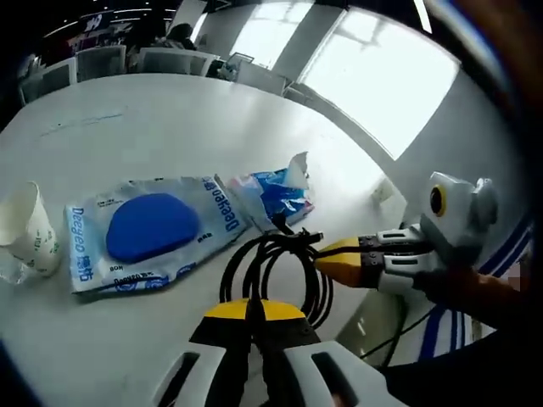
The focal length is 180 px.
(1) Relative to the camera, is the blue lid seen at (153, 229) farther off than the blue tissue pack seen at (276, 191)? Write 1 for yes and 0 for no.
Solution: 0
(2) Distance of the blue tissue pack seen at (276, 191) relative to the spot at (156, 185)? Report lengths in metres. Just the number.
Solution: 0.172
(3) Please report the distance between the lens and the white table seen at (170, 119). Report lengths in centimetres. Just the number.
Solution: 34.8
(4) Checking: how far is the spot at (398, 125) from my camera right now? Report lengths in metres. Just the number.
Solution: 1.383
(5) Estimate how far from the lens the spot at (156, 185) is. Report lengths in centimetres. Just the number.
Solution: 21.1
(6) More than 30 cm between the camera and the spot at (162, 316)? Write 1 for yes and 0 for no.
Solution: 0
